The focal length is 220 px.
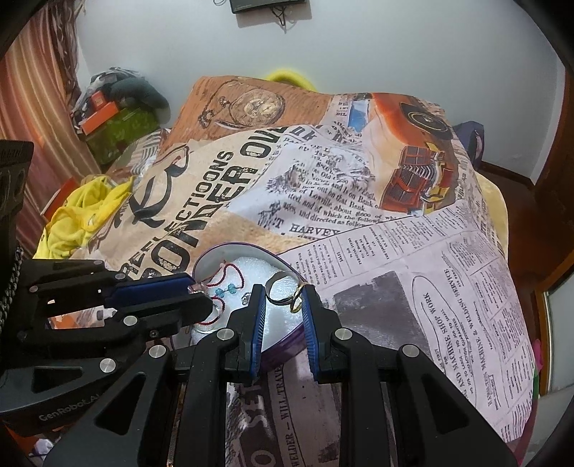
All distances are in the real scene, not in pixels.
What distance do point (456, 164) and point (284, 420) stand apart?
42.6 cm

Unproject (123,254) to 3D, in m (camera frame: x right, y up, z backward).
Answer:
(-0.169, -0.019, -0.197)

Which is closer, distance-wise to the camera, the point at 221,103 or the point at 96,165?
the point at 221,103

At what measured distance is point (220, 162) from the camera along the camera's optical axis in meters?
0.28

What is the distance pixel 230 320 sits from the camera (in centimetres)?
8.9

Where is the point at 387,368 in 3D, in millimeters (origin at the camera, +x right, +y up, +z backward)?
(38, -46, -61)

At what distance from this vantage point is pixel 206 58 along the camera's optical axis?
98.6cm

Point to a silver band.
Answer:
(277,287)

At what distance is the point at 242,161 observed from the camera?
27.0cm

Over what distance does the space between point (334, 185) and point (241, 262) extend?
0.13m

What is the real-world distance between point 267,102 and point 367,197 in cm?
37.8

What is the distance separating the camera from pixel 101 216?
39.9cm

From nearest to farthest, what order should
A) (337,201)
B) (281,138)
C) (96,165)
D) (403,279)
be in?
(403,279) → (337,201) → (281,138) → (96,165)

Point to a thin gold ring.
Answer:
[297, 300]

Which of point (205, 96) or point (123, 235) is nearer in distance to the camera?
point (123, 235)

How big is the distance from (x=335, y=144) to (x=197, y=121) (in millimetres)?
353

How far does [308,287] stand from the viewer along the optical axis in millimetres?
115

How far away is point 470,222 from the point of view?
0.19 metres

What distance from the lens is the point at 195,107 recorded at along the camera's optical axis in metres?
0.49
